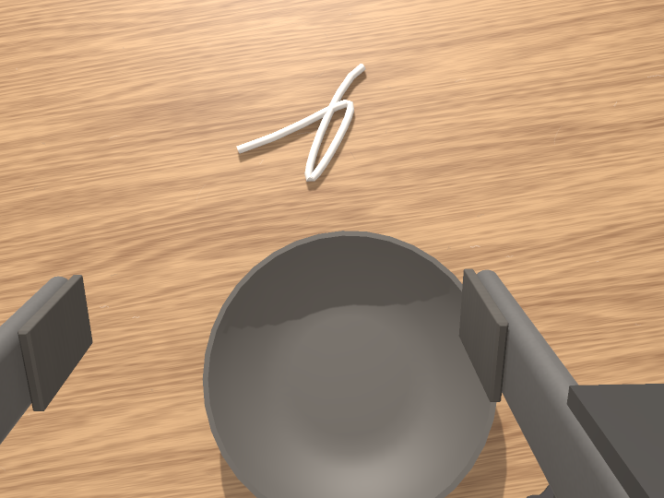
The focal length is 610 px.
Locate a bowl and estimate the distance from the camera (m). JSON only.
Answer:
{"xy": [345, 373], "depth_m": 0.358}

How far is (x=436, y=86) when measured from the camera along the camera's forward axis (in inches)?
15.90

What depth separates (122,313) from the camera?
1.235ft

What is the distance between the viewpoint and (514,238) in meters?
0.38

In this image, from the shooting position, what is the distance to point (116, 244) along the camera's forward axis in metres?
0.39

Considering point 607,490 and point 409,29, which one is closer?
point 607,490

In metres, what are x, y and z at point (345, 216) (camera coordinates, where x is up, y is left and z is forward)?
(0.021, -0.008, 0.385)

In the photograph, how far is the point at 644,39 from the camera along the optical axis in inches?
15.98

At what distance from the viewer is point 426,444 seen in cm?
34.1

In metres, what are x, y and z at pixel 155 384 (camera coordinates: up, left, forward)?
(-0.080, 0.105, 0.366)

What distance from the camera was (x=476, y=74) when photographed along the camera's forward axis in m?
0.41

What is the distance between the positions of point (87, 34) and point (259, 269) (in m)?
0.22

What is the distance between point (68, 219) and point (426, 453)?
26.2cm

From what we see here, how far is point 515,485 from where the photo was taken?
1.128 feet

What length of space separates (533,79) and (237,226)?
21.5 centimetres

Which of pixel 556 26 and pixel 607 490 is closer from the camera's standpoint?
pixel 607 490

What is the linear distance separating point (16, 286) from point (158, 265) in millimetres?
90

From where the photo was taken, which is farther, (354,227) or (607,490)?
(354,227)
